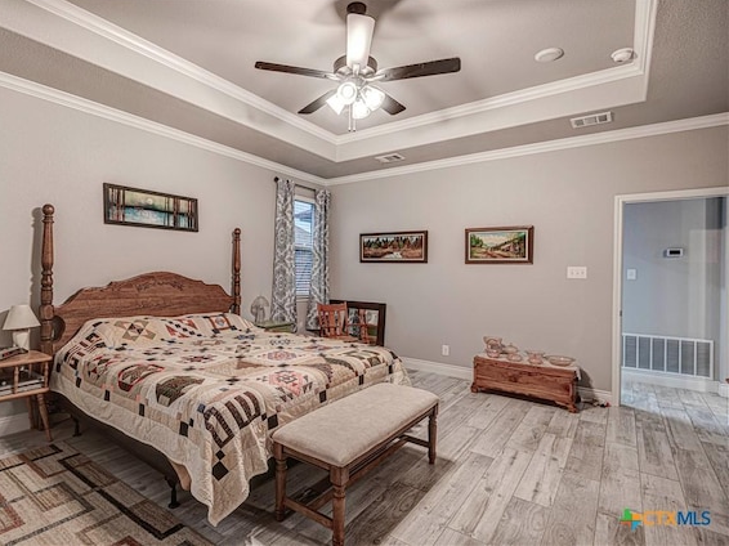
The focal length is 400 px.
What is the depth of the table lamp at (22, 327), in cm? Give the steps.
Edge pixels: (29, 305), (12, 345)
Real size ≈ 32.1 cm
Size in the image = √((29 - 12)² + (345 - 305)²) = 43 px
Depth = focal length × real size / size in the image = 400 × 32.1 / 43 = 298.6 cm
